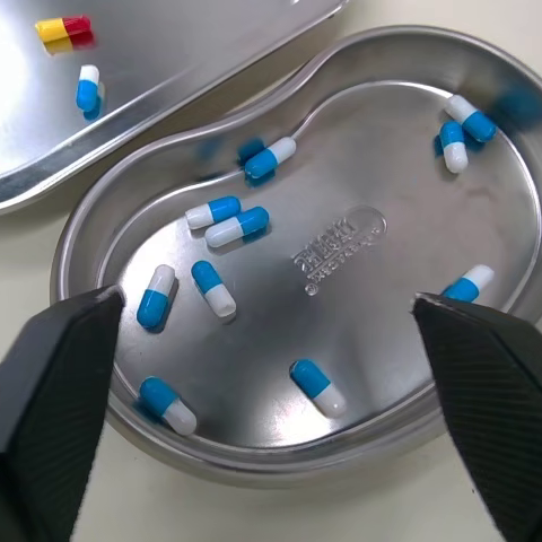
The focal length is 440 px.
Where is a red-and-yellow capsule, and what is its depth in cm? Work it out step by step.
Pixel: (51, 28)
Opposite edges: (39, 32), (89, 21)
Apparent size = sqrt((89 - 39)^2 + (32 - 21)^2) = 51 px
True size ≈ 2.2 cm
Distance = focal length * true size / apparent size = 440 * 2.2 / 51 = 19.0 cm
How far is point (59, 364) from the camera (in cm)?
6.6
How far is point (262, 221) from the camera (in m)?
0.15
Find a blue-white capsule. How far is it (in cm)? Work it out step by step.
Pixel: (307, 375)
Opposite edges: (295, 362), (341, 413)
Apparent size = sqrt((341 - 295)^2 + (413 - 362)^2) = 69 px
True size ≈ 2.1 cm
Distance = focal length * true size / apparent size = 440 * 2.1 / 69 = 13.4 cm
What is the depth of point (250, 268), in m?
0.15
